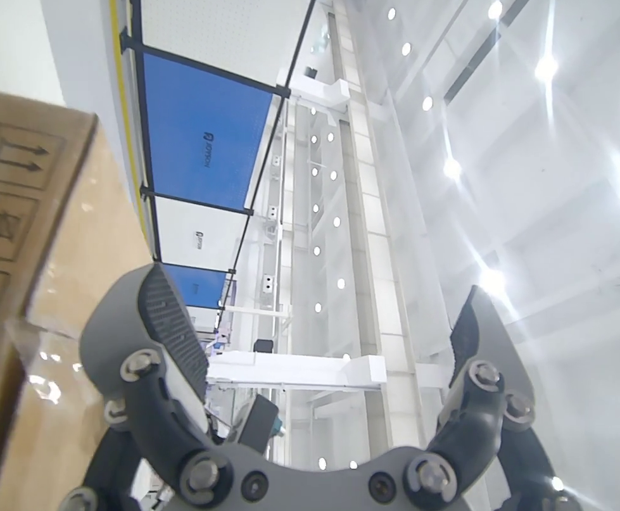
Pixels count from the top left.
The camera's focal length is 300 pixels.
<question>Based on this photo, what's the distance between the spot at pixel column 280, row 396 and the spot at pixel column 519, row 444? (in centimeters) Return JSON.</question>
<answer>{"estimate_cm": 735}</answer>
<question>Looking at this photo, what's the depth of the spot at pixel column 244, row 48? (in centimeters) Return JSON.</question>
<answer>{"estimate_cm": 211}</answer>
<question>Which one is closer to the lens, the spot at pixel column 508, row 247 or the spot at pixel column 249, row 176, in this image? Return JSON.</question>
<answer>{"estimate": "spot at pixel column 249, row 176"}</answer>
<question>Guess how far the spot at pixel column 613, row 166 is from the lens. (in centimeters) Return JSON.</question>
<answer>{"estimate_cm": 302}</answer>
